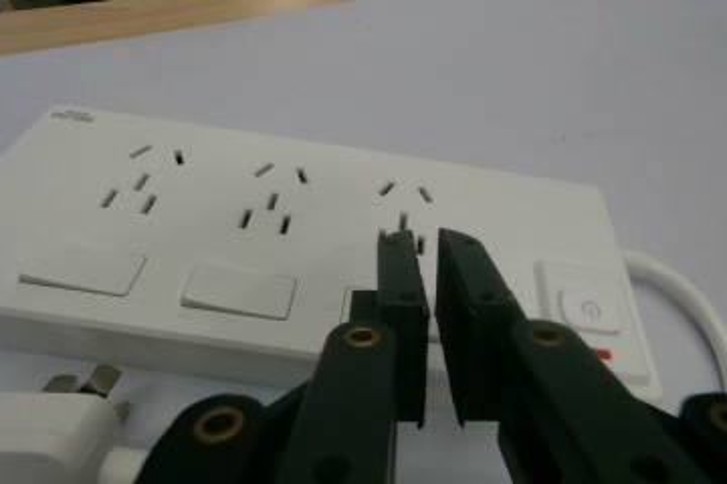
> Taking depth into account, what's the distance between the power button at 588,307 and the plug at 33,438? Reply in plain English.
Roughly 14.1 centimeters in a straight line.
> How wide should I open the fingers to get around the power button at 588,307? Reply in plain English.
Somewhere near 1.7 centimeters.
